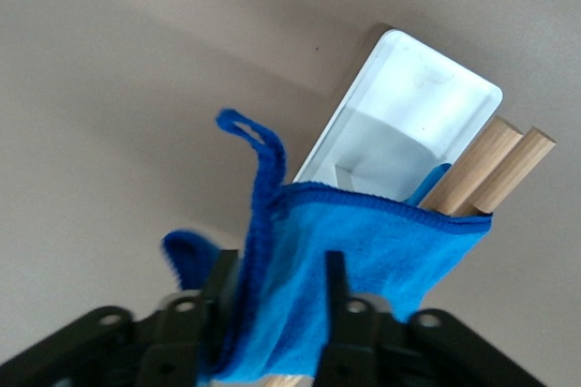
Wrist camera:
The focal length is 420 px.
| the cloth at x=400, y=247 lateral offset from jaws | right by 5.3 cm |
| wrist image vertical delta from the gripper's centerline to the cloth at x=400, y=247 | up by 0.8 cm |
